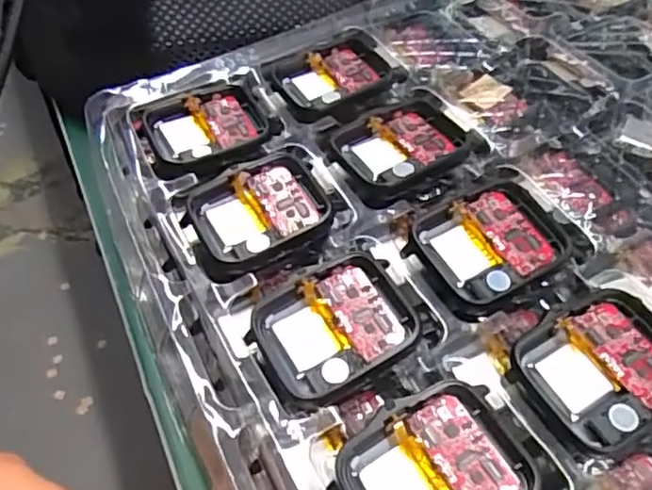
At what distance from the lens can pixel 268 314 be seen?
0.616ft

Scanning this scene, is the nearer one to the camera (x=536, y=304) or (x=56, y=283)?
(x=536, y=304)

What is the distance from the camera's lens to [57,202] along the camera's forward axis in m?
1.322

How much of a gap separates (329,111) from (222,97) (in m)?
0.045

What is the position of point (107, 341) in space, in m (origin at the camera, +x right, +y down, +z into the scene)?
(-0.389, 0.172, 1.105)

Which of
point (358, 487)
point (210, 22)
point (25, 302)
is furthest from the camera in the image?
point (25, 302)

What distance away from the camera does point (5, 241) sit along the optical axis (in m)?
1.223

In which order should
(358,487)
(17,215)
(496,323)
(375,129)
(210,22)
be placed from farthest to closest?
(17,215) → (210,22) → (375,129) → (496,323) → (358,487)

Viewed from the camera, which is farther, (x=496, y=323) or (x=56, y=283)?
(x=56, y=283)

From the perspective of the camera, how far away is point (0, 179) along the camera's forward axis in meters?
1.322

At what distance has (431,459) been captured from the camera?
0.158 metres

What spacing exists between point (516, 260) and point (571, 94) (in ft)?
0.299

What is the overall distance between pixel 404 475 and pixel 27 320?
1153mm

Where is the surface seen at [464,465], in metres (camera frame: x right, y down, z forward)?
(0.035, 0.055, 0.156)

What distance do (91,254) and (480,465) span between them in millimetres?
1141

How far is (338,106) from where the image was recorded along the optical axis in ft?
0.784

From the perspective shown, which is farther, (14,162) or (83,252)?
(14,162)

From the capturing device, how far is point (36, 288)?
46.11 inches

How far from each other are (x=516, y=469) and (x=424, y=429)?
0.024 m

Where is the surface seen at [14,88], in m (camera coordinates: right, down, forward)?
(-0.677, -0.341, 1.348)

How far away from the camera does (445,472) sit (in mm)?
155

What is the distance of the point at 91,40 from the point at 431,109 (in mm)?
232

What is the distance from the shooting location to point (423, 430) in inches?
6.36
